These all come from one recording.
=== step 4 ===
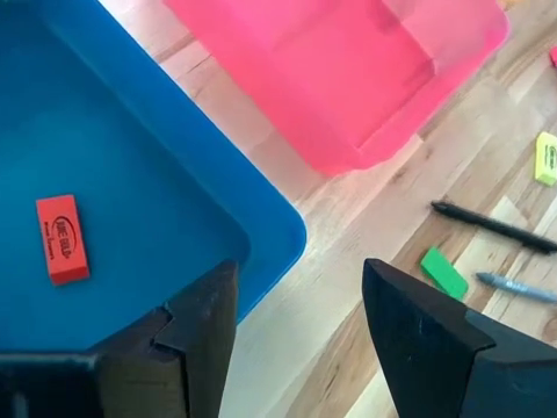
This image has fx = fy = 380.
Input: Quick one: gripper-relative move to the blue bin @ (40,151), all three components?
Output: 15.5 cm to the left; 1.2 cm up; 13.3 cm forward
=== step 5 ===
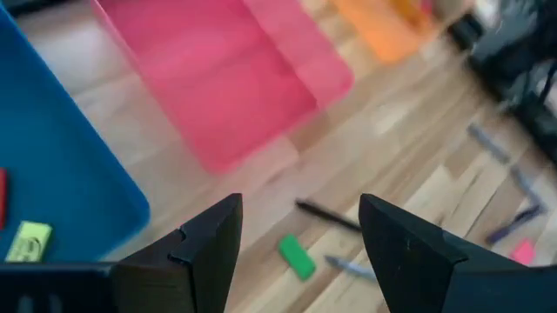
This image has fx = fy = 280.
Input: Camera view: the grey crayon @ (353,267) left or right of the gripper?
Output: right
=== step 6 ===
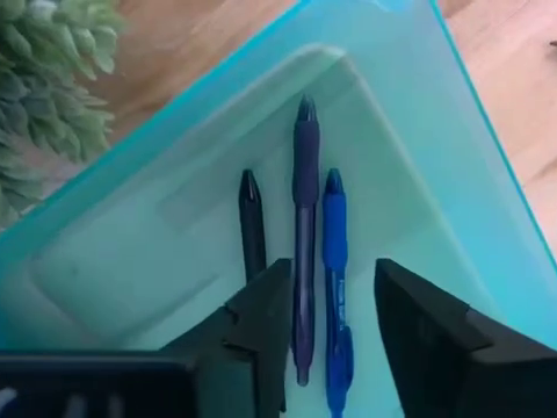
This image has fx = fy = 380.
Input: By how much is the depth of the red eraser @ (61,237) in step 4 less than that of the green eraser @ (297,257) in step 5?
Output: 8.0 cm
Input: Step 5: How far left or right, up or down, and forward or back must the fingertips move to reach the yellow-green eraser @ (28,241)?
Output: 21.7 cm to the left; 8.6 cm down; 9.4 cm forward
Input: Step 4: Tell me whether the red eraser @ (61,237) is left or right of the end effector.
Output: left
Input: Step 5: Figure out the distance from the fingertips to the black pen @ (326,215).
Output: 22.1 cm
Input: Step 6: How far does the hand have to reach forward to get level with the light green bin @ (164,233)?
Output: 5.9 cm
